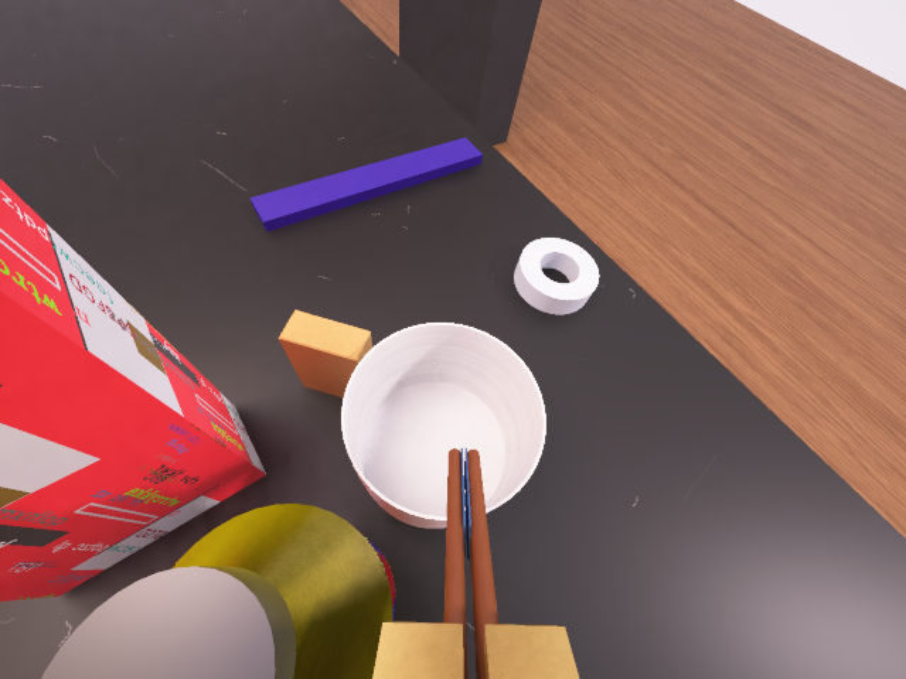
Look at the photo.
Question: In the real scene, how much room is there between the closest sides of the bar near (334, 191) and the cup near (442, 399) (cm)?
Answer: 17.0 cm.

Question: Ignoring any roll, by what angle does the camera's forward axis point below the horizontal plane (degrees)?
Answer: 59°.

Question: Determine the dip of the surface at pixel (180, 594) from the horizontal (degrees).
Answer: 0°.

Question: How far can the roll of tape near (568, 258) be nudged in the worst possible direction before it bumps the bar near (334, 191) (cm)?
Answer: 11.9 cm.

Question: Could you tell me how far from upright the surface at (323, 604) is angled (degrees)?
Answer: 28°.

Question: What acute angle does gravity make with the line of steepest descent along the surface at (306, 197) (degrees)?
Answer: 90°.

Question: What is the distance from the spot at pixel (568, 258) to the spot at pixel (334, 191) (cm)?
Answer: 20.1 cm.

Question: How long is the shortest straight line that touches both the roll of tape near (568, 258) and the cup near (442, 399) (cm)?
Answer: 8.9 cm.

